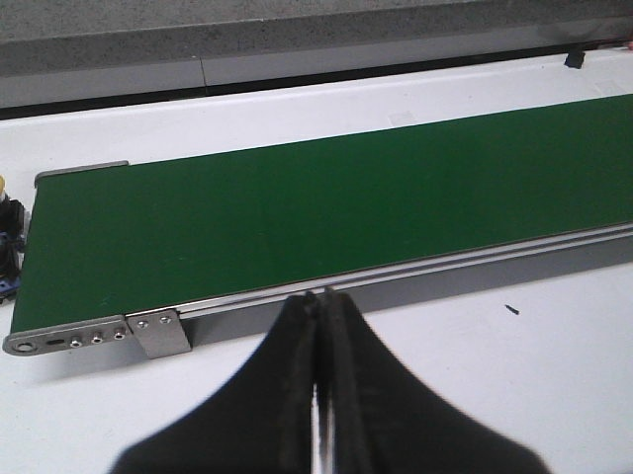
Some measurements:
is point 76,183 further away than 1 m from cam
no
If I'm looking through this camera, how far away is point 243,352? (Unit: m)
approx. 0.396 m
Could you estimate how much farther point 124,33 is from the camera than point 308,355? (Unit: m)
approx. 0.422 m
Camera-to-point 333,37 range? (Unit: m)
approx. 0.566 m
